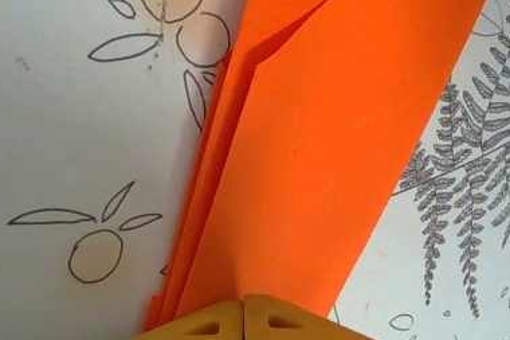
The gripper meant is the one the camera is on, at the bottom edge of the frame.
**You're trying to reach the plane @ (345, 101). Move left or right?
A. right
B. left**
A. right

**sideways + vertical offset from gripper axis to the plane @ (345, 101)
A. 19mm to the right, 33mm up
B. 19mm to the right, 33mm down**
A. 19mm to the right, 33mm up

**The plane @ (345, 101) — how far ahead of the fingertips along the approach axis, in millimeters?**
24mm

